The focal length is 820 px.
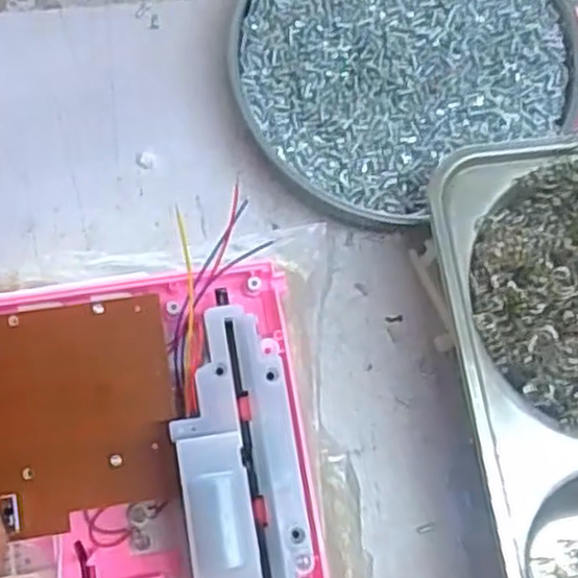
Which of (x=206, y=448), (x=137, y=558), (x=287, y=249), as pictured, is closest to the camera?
(x=206, y=448)

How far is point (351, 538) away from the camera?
0.276 metres

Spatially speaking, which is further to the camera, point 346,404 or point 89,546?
point 346,404

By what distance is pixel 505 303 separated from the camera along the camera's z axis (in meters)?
0.288

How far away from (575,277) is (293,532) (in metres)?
0.132

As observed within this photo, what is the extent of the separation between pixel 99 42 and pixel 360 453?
198 mm

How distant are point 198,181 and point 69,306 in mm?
84

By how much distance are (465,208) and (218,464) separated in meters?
0.128

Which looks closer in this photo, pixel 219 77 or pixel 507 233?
pixel 507 233

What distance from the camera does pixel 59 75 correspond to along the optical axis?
33.3 cm

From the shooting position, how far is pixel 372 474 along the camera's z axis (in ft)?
1.010

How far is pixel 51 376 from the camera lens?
26.5 cm

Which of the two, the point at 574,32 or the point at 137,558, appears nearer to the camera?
the point at 137,558

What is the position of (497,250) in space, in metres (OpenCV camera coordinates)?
(0.072, -0.013, 0.291)

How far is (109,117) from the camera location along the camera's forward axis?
33.1 cm

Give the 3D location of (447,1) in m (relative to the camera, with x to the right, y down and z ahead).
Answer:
(0.063, -0.116, 0.336)

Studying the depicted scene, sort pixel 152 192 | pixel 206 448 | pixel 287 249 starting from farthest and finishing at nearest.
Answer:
pixel 152 192 → pixel 287 249 → pixel 206 448

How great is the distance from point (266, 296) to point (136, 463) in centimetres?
7.2

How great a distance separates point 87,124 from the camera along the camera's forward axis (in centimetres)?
32.9

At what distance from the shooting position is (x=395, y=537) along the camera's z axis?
11.92 inches

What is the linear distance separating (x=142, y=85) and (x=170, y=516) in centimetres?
17.6

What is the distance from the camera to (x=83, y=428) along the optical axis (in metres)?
0.263

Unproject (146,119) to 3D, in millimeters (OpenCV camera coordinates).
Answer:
(-58, -69, 331)
